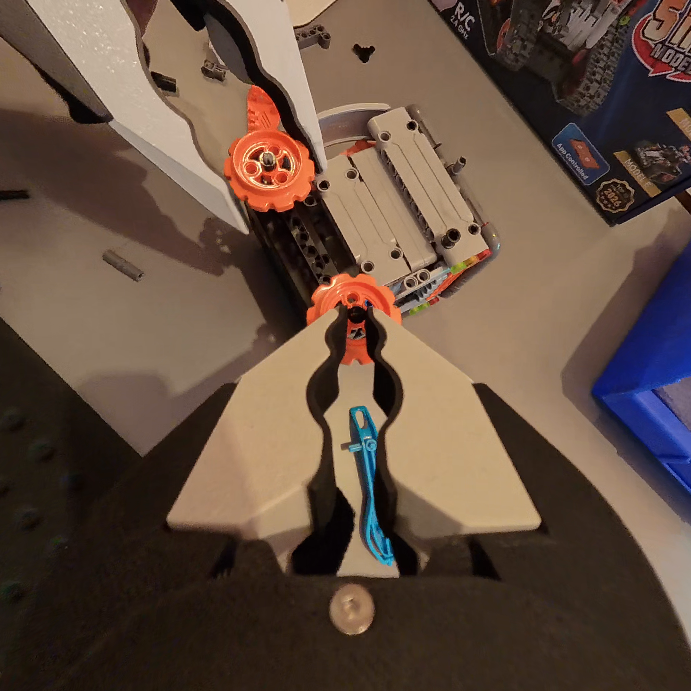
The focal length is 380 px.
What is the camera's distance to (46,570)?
0.617 ft

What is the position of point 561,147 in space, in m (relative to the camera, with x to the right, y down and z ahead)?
(0.194, -0.178, 0.335)

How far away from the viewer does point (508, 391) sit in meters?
0.287

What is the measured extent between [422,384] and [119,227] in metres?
0.240

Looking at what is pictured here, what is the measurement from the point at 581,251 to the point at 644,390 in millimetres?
143

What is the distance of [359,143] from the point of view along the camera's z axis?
205 mm

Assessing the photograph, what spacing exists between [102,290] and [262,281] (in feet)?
0.315

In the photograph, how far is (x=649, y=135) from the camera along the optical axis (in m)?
0.281

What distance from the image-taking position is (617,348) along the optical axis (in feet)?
1.043

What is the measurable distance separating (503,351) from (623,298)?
0.456 feet

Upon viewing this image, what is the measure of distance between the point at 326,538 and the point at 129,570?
0.201 meters

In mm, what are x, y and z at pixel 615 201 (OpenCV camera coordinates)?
(239, -127, 328)

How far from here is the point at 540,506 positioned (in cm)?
6.5

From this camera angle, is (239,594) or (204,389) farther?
(204,389)

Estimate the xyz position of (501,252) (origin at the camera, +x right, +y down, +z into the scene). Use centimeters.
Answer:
(13.0, -7.8, 31.1)

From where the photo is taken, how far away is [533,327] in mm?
304

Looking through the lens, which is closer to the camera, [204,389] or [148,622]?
[148,622]

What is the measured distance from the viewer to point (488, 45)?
33.1cm

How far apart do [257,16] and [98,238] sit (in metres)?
0.165

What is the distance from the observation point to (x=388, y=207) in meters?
0.193
